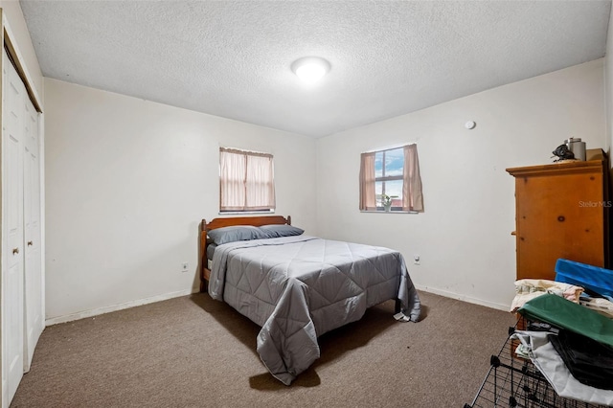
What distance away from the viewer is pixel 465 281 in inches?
126

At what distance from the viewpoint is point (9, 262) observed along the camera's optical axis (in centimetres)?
155

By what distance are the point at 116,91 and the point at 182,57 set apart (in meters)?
1.28

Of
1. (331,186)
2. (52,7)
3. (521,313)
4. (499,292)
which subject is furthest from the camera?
(331,186)

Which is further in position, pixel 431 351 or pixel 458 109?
pixel 458 109

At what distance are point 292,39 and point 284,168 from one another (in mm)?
2673

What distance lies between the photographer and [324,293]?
214 cm

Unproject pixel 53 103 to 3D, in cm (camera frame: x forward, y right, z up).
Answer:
(267, -259, 102)

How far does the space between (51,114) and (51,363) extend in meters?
2.32

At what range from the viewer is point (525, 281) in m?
1.65

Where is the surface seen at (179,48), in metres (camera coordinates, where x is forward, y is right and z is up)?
(2.18, -1.06, 1.30)

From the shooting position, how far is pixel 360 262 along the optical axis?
8.07 feet

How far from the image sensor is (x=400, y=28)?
1935mm

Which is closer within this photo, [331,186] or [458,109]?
[458,109]

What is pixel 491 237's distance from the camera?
3.01 m

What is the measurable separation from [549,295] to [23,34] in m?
3.57

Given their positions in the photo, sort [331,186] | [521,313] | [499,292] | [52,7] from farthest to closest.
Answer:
[331,186], [499,292], [52,7], [521,313]

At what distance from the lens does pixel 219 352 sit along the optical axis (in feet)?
6.88

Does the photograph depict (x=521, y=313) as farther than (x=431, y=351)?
No

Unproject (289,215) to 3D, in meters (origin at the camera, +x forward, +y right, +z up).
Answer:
(4.67, -0.30, -0.20)

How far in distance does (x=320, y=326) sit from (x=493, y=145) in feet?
9.04

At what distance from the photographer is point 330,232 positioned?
4879mm

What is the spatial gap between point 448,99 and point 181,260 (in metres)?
4.02
